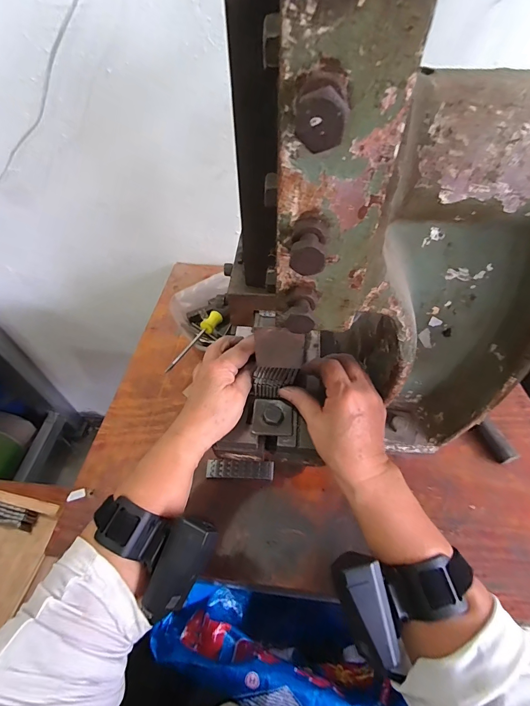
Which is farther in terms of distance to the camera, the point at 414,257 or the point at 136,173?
the point at 136,173

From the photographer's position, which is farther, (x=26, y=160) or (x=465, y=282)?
(x=26, y=160)

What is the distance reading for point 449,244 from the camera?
0.855 ft

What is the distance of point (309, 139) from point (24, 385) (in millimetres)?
1215

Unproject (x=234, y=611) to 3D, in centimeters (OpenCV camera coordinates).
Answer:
(-5.4, 45.1, 59.8)

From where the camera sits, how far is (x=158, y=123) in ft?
1.691

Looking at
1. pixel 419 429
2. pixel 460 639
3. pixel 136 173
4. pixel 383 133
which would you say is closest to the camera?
pixel 383 133

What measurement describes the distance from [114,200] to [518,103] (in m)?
0.647

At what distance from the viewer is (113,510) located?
275 mm

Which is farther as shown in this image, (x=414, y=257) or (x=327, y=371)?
(x=327, y=371)

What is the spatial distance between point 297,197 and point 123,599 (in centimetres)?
30.3

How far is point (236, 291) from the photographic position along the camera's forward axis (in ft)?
0.908

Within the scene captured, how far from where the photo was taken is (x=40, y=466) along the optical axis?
1084 millimetres

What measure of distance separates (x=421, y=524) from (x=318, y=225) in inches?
9.82

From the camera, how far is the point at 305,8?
4.42 inches

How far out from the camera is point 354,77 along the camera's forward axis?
124 mm

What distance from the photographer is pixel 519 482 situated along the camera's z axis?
40.0 centimetres

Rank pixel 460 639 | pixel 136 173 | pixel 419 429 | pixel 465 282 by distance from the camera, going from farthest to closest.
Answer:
pixel 136 173
pixel 419 429
pixel 465 282
pixel 460 639

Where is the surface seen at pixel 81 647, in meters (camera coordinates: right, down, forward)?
(-0.127, 0.203, 0.236)

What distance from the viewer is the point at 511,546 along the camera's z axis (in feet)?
1.179

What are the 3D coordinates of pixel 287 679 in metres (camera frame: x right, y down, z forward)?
(0.030, 0.438, 0.458)

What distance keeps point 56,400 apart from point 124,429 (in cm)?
82.7

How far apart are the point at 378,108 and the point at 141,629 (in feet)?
1.175
